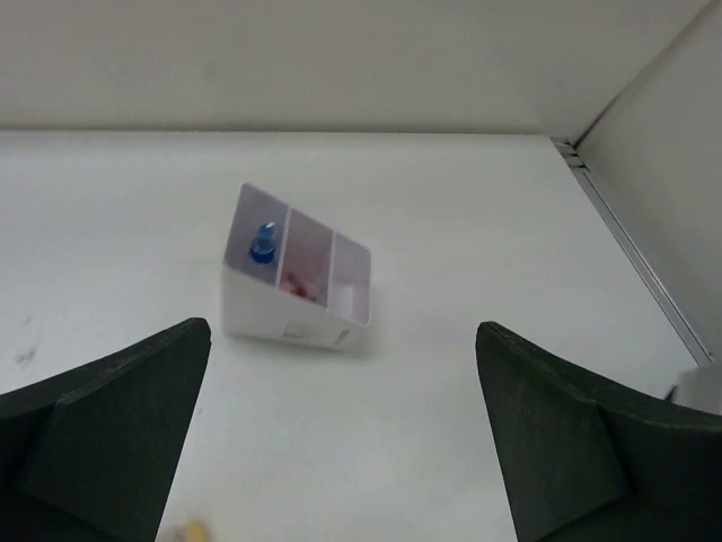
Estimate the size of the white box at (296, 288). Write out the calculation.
Physical span ≈ 13.2 cm
Endpoints: (289, 342), (307, 215)
Span in the image = √((307 - 289)² + (342 - 215)²) = 128 px
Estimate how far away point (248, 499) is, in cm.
39.0
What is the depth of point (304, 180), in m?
0.606
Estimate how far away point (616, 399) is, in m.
0.081
